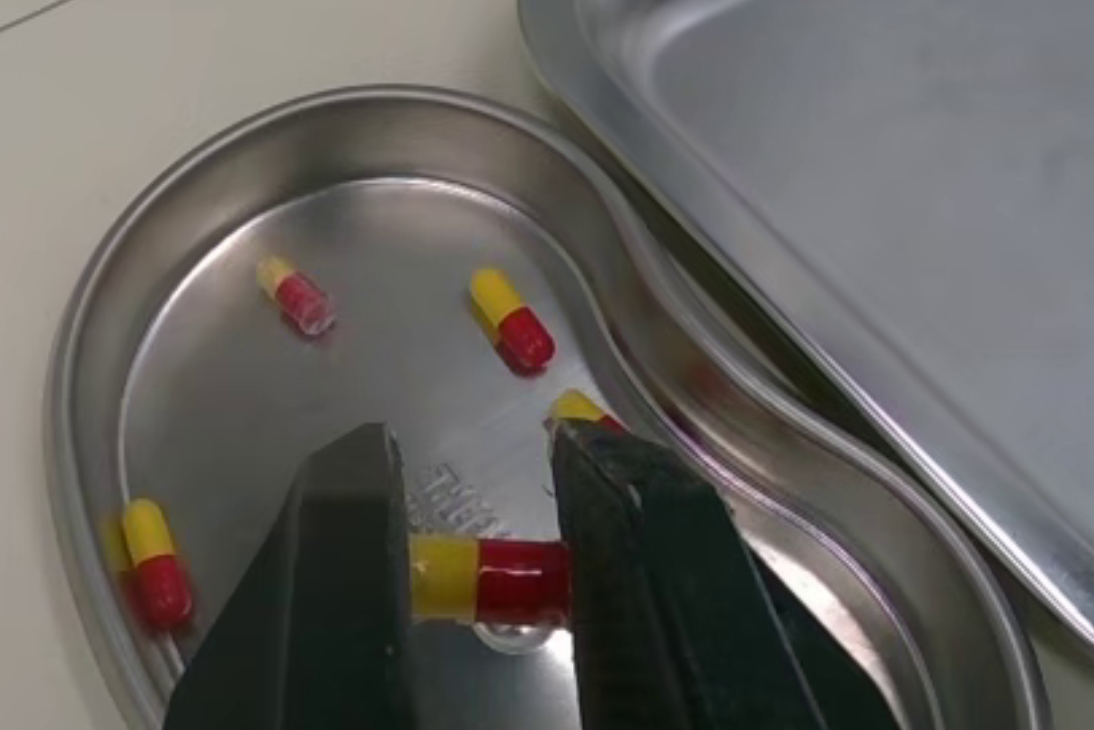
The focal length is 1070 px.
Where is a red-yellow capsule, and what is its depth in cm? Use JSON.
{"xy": [160, 577], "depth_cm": 17.6}
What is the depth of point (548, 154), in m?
0.212
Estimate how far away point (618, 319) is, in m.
0.201
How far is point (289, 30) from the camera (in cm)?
25.5
